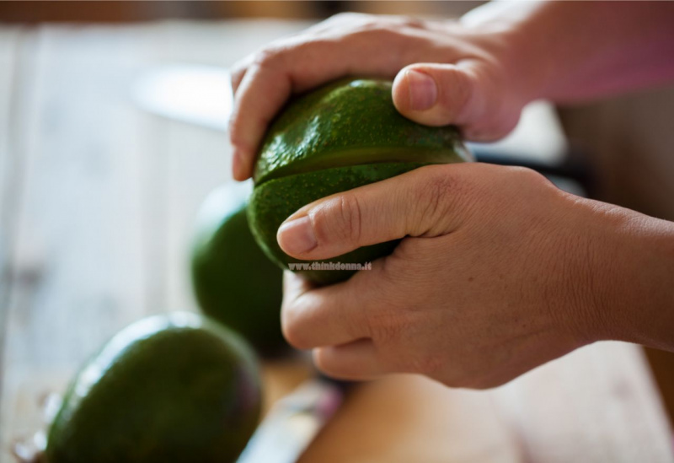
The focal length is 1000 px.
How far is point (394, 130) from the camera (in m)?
0.338
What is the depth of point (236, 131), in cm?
36.7
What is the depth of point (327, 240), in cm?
32.5
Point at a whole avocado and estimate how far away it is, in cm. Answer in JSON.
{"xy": [339, 160], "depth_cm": 33.4}
